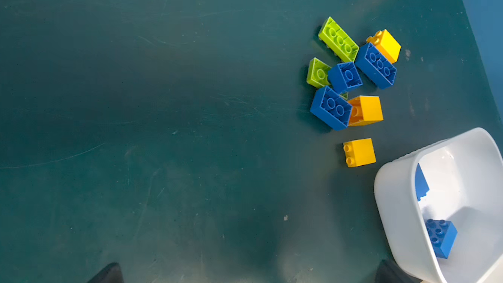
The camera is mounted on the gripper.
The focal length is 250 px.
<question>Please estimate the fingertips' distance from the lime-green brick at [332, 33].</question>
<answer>33.1 cm.</answer>
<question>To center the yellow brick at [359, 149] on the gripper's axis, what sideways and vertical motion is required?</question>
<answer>14.7 cm right / 8.6 cm down.</answer>
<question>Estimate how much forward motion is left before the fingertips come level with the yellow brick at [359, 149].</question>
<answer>21.6 cm.</answer>
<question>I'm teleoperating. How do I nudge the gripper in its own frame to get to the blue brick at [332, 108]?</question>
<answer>10.8 cm right / 3.7 cm down / 22.7 cm forward.</answer>
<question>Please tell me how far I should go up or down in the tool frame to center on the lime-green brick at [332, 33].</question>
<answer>3.5 cm up.</answer>
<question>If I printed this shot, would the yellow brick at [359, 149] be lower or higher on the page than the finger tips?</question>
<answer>Higher.</answer>
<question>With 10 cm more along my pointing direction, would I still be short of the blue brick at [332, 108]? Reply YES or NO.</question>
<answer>YES.</answer>
